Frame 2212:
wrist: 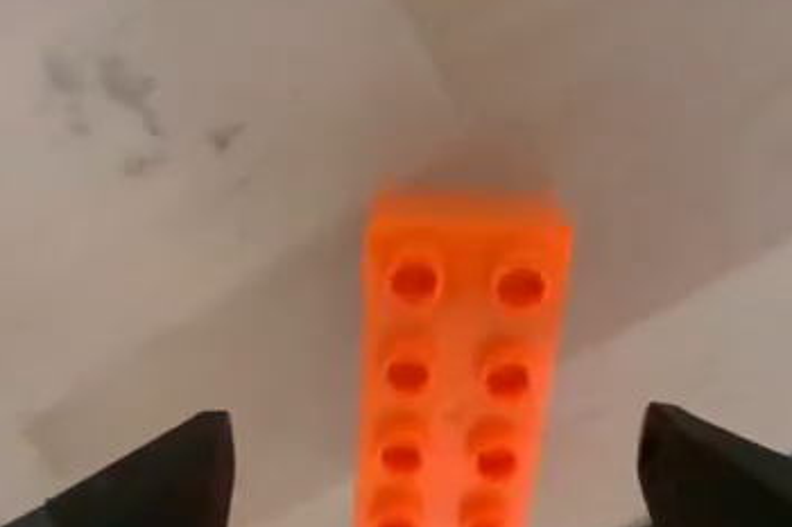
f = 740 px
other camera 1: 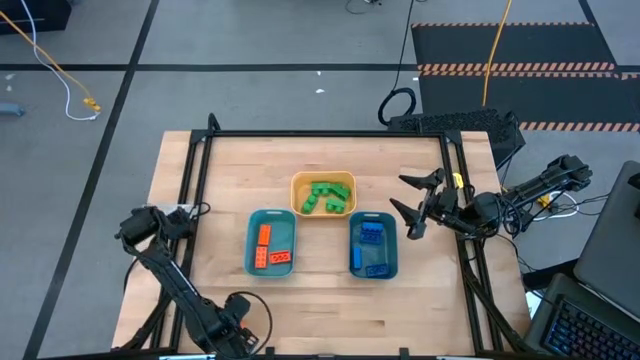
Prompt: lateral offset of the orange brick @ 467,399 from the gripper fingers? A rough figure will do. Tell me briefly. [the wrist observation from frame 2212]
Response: About 1 centimeter to the right, I think.

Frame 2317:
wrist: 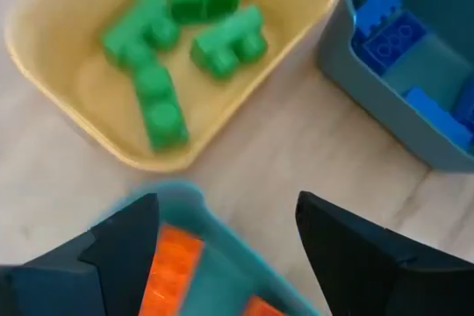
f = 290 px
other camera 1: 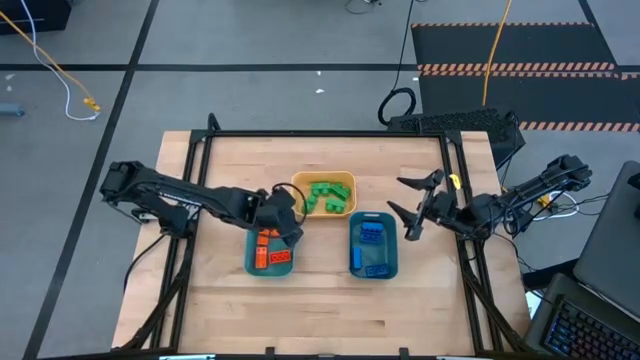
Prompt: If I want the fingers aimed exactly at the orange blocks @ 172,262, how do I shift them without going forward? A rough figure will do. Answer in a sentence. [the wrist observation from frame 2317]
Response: Move 3 centimeters to the left and 8 centimeters down.

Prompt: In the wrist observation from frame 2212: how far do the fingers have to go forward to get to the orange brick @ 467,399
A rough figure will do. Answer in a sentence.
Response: I'd say 3 centimeters.

